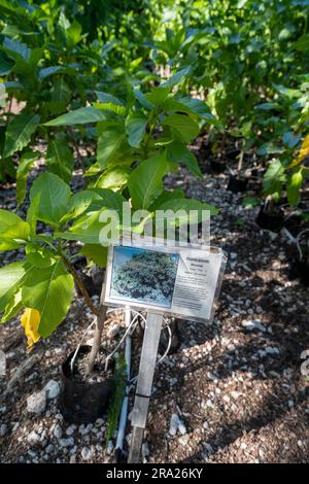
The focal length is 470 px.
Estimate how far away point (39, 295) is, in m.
0.76
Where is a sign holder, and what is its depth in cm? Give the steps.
Location: (144, 384)
Endpoints: (133, 462), (155, 313)
Apparent span = sqrt((155 - 133)^2 + (462 - 313)^2) = 151 px
Physical span ≈ 29.7 cm
Distance from the camera = focal length * physical span / apparent span = 470 * 29.7 / 151 = 92.4 cm
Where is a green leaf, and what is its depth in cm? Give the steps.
Location: (48, 295)
Endpoints: (45, 337), (49, 266)
Apparent span = sqrt((49 - 45)^2 + (337 - 266)^2) = 71 px
Physical span ≈ 11.6 cm
Distance from the camera = focal length * physical span / apparent span = 470 * 11.6 / 71 = 76.8 cm
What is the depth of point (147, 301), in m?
0.82
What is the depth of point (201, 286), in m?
0.79
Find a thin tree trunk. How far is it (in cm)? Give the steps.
Location: (97, 333)
Endpoints: (89, 374), (104, 284)
Apparent span = sqrt((104 - 89)^2 + (374 - 284)^2) = 91 px
Physical span ≈ 19.1 cm
Distance from the camera = focal length * physical span / apparent span = 470 * 19.1 / 91 = 98.6 cm
